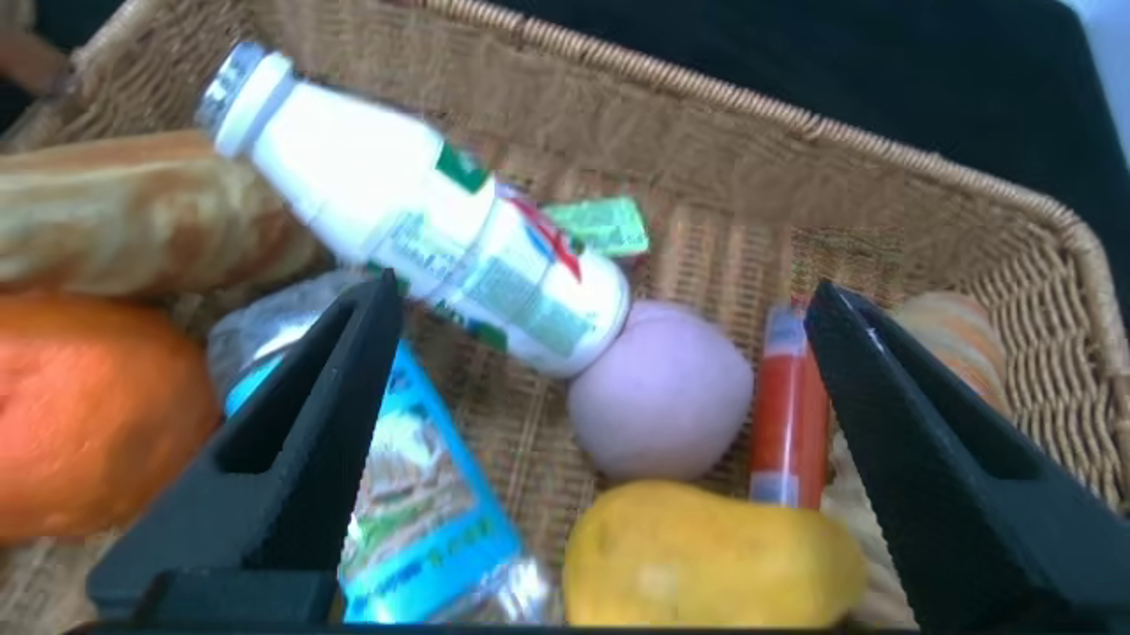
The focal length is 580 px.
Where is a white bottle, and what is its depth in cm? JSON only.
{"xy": [424, 223], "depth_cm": 15.5}
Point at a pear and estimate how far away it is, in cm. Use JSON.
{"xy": [708, 556], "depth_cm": 15.7}
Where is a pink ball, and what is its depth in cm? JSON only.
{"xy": [662, 388], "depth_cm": 18.9}
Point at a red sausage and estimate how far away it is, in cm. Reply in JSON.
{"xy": [788, 415], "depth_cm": 22.6}
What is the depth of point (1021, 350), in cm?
26.0
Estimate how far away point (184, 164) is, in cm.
15.7
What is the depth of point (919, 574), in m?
0.088
